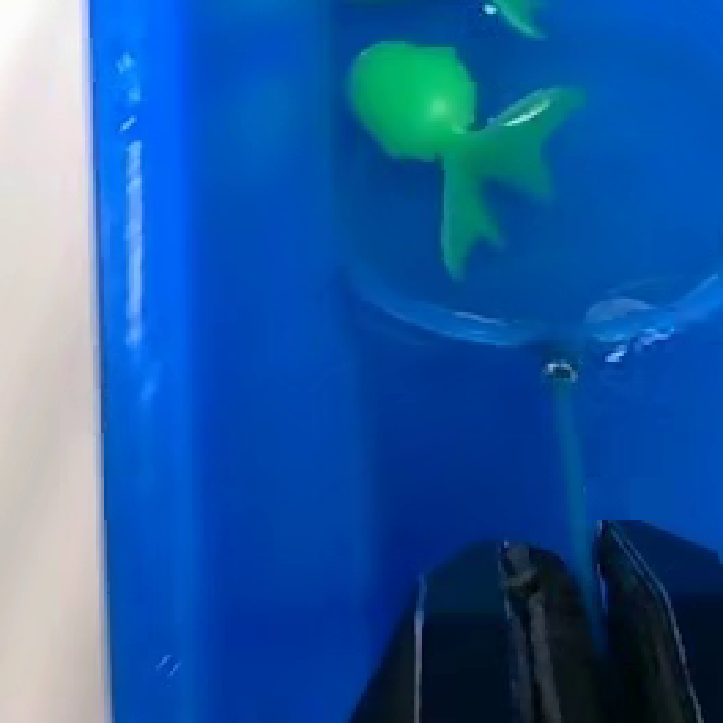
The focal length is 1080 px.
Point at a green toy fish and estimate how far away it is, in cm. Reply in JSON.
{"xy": [409, 94], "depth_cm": 15.2}
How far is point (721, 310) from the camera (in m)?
0.155
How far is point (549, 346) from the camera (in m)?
0.151
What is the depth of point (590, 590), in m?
0.086
